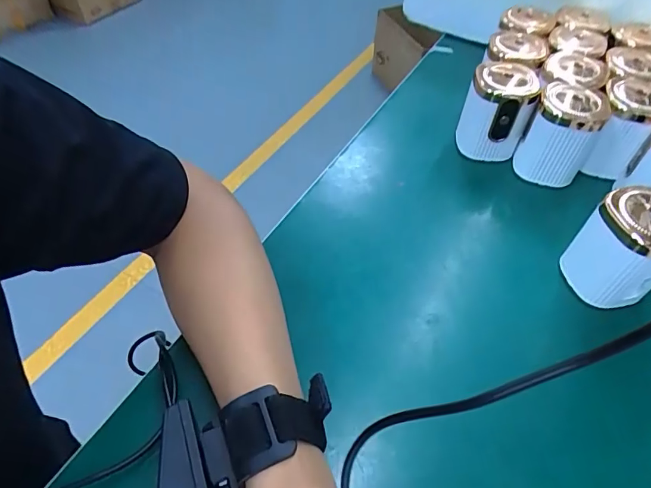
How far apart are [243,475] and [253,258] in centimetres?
11.6

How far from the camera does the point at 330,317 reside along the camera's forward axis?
17.90 inches

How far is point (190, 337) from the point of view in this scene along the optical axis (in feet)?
0.901

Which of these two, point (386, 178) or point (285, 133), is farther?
point (285, 133)

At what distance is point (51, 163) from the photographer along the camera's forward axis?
0.220m

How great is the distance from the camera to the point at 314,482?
19.4 centimetres

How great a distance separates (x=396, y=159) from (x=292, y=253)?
14.1cm

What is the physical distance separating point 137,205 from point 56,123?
5.7cm

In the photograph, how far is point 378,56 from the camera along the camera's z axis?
6.534 ft

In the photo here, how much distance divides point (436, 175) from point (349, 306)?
0.157m

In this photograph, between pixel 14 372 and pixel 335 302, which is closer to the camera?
pixel 14 372

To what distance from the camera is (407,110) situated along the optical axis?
0.504 m

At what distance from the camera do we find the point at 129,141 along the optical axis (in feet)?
0.937

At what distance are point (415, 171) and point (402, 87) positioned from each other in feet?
0.441

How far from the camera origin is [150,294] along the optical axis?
3.853 feet

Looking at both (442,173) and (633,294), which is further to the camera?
(442,173)

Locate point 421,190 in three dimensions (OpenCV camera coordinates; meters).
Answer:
(0.093, -0.052, 0.440)

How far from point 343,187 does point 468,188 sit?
0.129 meters

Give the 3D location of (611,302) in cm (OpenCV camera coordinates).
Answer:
(21.3, 4.4, 33.6)

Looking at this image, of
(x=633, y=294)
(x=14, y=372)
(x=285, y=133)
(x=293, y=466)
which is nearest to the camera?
(x=293, y=466)

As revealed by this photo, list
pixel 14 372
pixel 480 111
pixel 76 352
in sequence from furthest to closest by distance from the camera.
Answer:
pixel 76 352 > pixel 480 111 > pixel 14 372

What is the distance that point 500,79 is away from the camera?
430mm

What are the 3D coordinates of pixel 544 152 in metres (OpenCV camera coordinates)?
(0.198, -0.083, 0.408)
